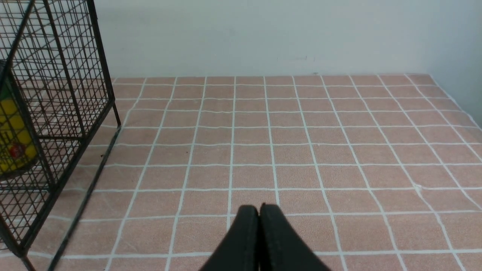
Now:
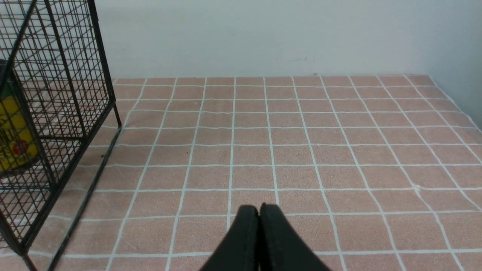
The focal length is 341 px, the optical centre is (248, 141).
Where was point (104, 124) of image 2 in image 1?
[103, 123]
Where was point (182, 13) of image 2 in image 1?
[182, 12]
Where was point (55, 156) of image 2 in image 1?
[55, 156]
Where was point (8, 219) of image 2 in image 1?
[7, 221]
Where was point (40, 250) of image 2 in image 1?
[39, 251]
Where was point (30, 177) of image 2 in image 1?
[29, 178]
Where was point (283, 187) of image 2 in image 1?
[283, 187]
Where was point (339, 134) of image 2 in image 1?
[340, 133]
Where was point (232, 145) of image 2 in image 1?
[232, 145]
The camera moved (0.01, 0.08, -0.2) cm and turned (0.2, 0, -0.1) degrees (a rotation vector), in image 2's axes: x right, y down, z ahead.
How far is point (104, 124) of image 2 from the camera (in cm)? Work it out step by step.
Match in image 1: (103, 123)
Lens distortion: small
With the camera's turn undone = (103, 123) rotated by (-0.2, 0, 0.1) degrees = (103, 124)
Disparity in x = 103 − 104 = -1 px, too small to triangulate
Depth ≈ 45.8 cm
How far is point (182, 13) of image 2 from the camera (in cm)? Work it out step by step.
Match in image 1: (182, 12)
Lens distortion: small
With the camera's turn undone = (182, 12) rotated by (-0.2, 0, 0.1) degrees = (182, 13)
Disparity in x = 182 − 182 = 0 px, too small to triangulate
Depth ≈ 52.5 cm
